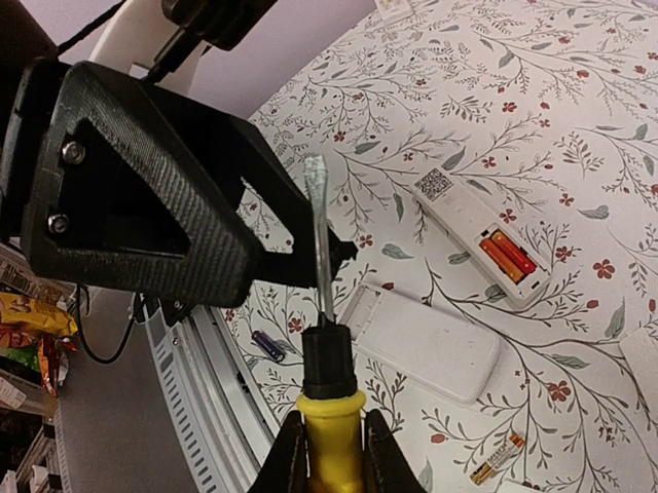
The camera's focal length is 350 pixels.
Q: Quick one: the point at x=60, y=384 nearer the lens than the point at x=478, y=128?
A: No B: Yes
A: A
Q: Who is nearer to the camera, the point at x=62, y=20 or the point at x=52, y=235?
A: the point at x=52, y=235 B: the point at x=62, y=20
A: A
Q: Assess if the point at x=478, y=158 is at a larger distance from the camera than the point at x=416, y=77.
A: No B: Yes
A: A
Q: How far is the point at x=52, y=235 to the point at x=478, y=158?
A: 19.0 cm B: 32.8 cm C: 11.0 cm
A: B
Q: Estimate the camera's range to the point at x=463, y=269.
A: 42.9 cm B: 16.8 cm C: 26.9 cm D: 10.5 cm
A: C
Q: what is distance between the point at x=62, y=20 and the point at x=416, y=77
A: 55.9 cm B: 159.6 cm C: 94.5 cm
A: A
